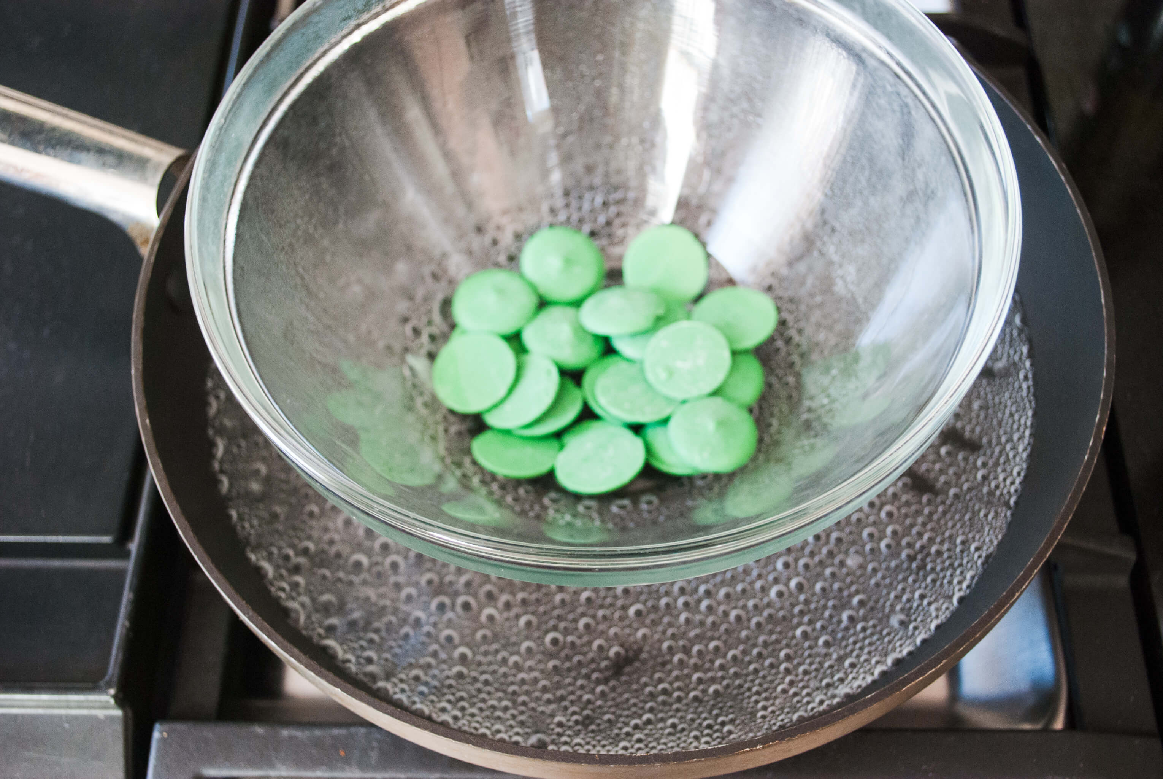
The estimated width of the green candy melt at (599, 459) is 2.6 cm.
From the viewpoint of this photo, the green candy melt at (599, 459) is 32.0 cm away.
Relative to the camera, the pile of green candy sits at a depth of 33.2 cm.
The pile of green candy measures 9.4 cm across.
